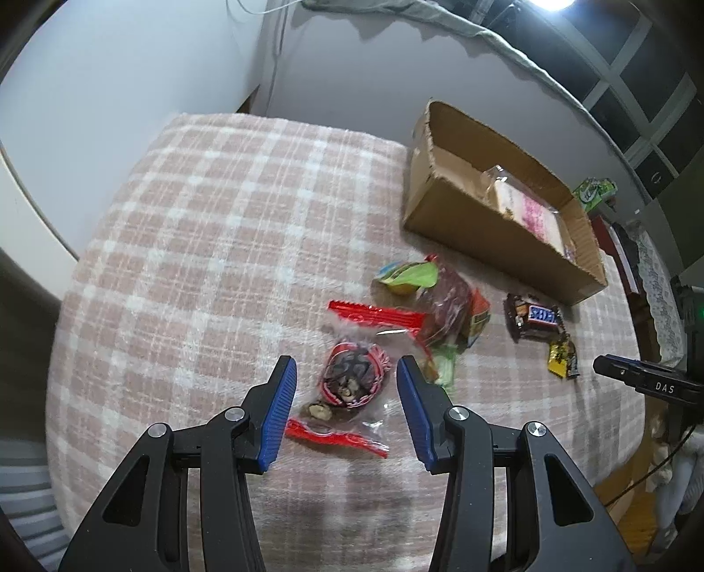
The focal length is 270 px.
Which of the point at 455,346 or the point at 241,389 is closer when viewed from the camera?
the point at 241,389

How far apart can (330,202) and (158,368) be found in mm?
178

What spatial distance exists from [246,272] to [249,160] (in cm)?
11.6

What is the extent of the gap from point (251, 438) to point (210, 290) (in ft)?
0.388

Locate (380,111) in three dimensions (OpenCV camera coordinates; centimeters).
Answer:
(8.9, -47.8, 59.9)

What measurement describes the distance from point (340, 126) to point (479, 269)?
626 mm

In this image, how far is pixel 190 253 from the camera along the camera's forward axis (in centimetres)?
16.5

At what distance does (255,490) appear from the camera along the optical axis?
4.53 inches

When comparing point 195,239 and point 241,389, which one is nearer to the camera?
point 241,389

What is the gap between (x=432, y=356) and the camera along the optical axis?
17.4 cm

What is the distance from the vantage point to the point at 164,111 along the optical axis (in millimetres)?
203

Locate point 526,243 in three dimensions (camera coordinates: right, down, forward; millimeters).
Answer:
(149, -41, 187)

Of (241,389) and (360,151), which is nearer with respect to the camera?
(241,389)

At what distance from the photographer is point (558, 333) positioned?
0.207 metres

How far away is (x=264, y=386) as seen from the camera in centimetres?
9.3

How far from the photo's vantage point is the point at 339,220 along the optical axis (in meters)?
0.209

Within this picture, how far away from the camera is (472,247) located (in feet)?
0.712
